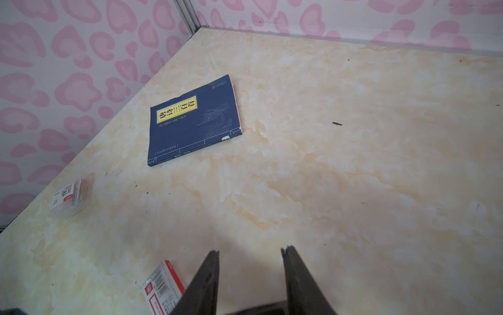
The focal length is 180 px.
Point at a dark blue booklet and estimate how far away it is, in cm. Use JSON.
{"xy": [196, 120], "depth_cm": 33.6}
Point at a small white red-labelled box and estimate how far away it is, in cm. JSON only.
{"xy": [163, 290], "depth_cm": 21.5}
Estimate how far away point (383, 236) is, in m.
0.19
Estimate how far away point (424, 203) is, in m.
0.19
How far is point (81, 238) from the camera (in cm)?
30.2
